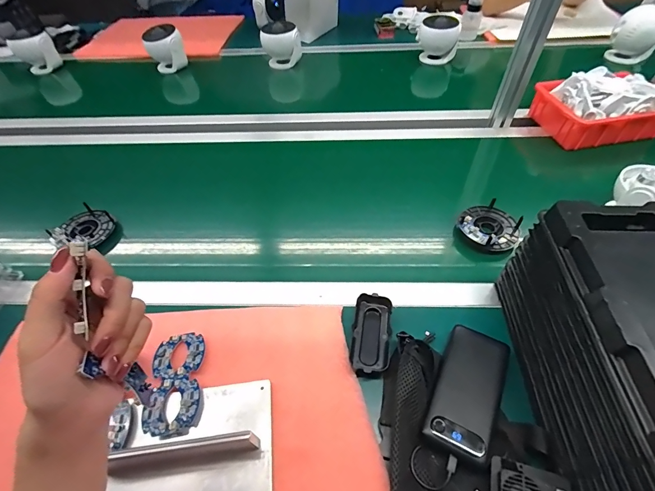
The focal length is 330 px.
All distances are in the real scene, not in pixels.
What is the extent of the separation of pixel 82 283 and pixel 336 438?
0.31 m

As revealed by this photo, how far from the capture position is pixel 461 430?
362mm

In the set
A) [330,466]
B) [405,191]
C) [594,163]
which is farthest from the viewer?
[405,191]

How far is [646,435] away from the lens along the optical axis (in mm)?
255

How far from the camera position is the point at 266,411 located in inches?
15.60

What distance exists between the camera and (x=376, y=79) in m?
1.21

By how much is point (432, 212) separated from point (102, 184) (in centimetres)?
99.1

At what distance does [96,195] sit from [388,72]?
1.02 m

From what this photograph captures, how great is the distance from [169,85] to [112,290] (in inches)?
45.31

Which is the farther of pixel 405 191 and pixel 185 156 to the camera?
pixel 405 191

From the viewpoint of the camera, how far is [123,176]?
91.6cm

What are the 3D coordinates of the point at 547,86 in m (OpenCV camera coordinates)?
(0.506, -0.367, 0.762)

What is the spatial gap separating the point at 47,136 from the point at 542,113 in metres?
1.26

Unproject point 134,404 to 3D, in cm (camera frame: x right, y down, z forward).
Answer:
(-23.2, 19.2, 39.9)

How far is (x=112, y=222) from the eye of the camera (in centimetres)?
62.0

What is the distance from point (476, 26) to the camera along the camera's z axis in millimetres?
1101

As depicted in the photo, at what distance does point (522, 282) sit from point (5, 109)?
202.5 centimetres

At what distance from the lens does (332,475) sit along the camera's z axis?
358 mm

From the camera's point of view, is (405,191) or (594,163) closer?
(594,163)

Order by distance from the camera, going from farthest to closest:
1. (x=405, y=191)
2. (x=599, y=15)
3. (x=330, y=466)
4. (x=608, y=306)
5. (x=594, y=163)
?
(x=599, y=15) → (x=405, y=191) → (x=594, y=163) → (x=330, y=466) → (x=608, y=306)

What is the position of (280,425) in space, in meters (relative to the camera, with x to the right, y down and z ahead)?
(-0.055, 0.211, 0.387)

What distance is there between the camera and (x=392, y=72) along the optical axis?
46.07 inches

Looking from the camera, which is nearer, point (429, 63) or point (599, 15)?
point (429, 63)
